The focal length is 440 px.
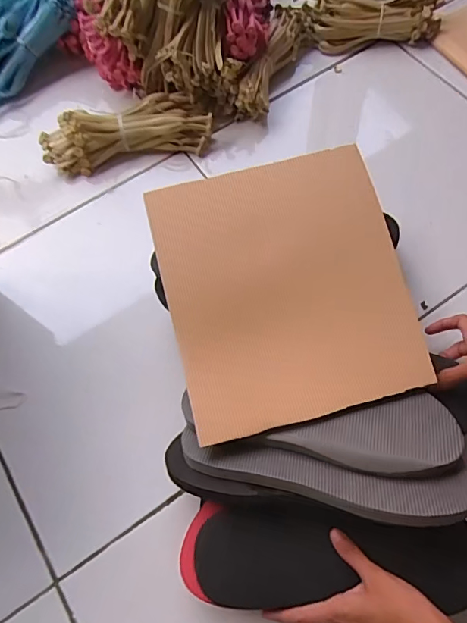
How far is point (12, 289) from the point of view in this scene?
583mm

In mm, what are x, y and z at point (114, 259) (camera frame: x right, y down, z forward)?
(-167, -72, 620)

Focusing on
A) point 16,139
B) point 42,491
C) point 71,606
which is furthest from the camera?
point 16,139

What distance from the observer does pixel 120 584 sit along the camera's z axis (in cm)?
44.4

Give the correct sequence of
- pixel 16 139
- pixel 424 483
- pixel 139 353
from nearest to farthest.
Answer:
pixel 424 483 → pixel 139 353 → pixel 16 139

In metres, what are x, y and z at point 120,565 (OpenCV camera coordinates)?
(-0.115, 0.258, 0.452)

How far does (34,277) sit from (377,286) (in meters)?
0.435

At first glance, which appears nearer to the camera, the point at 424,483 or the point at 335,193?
the point at 424,483

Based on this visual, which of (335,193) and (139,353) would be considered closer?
(335,193)

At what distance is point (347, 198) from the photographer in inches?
18.35

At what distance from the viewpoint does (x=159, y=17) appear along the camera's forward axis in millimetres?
583

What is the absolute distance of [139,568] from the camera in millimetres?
450

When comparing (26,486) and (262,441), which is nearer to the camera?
(262,441)

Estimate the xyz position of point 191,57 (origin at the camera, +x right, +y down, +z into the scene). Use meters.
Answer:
(-0.056, -0.336, 0.586)

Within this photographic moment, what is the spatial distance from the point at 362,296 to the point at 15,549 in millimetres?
442

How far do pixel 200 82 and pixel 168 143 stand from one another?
0.302 ft

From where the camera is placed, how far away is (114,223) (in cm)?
61.6

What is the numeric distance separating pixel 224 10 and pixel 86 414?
0.551 metres

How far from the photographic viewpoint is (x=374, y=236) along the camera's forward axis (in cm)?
46.3

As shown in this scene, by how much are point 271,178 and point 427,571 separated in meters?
0.403

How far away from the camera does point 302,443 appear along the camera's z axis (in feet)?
1.345

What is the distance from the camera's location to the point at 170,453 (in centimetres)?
45.0

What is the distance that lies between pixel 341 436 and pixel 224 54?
0.514 meters
